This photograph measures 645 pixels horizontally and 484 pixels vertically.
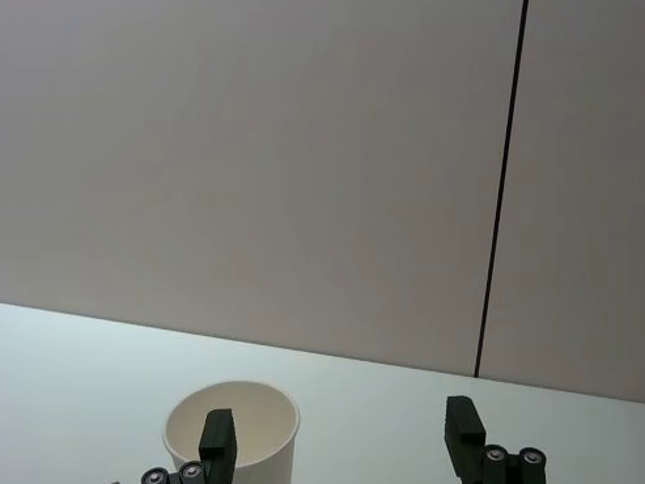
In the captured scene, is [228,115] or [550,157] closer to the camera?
[550,157]

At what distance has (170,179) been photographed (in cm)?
58.2

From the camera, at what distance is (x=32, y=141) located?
2.009ft

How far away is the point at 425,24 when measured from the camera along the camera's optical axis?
451 millimetres

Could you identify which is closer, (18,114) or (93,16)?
(93,16)

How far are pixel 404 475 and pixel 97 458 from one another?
0.28 metres

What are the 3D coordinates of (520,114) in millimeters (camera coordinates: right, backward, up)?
(173, -454, 112)

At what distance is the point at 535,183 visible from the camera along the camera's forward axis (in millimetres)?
470

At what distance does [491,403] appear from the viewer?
519mm

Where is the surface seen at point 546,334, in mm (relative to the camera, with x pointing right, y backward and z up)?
(229, -519, -95)

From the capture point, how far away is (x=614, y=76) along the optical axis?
421mm

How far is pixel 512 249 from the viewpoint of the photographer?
49.9 cm

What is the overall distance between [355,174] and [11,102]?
410 millimetres

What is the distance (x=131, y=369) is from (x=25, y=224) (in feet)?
0.81

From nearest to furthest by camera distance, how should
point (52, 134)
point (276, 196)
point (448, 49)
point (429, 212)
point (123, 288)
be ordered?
1. point (448, 49)
2. point (429, 212)
3. point (276, 196)
4. point (52, 134)
5. point (123, 288)

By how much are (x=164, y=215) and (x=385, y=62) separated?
30.3 cm

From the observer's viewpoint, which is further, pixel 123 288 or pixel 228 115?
pixel 123 288

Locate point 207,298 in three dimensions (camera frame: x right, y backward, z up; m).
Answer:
(-0.140, -0.627, -0.070)

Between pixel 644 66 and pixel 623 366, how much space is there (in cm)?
28.6

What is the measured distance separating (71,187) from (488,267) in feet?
1.60

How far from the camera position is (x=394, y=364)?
0.58 m

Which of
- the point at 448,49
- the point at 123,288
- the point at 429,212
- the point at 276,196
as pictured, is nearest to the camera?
the point at 448,49

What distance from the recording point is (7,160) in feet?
2.07
